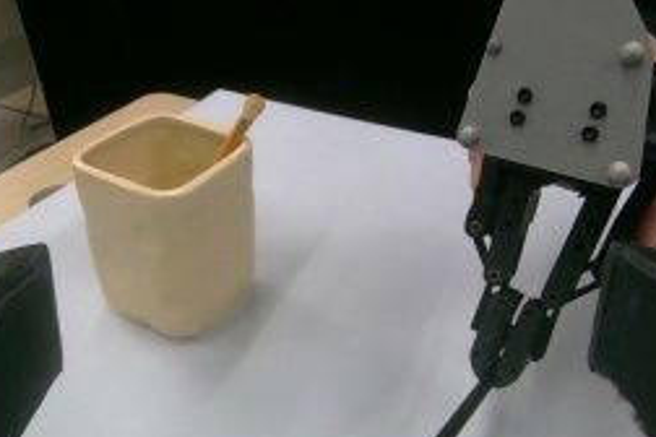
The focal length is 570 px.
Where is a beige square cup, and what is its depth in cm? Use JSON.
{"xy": [167, 227], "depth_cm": 29.6}
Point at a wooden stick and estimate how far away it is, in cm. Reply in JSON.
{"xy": [240, 126], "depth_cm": 32.3}
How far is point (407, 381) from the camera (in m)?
0.325
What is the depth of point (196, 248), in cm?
30.9
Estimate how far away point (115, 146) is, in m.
0.340
